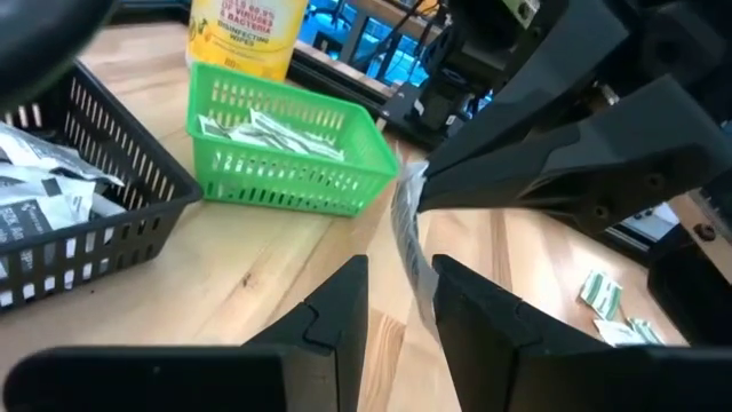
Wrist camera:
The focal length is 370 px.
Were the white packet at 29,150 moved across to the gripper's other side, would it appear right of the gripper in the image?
yes
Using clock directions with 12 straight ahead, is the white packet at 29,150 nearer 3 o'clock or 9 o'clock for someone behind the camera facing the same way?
9 o'clock
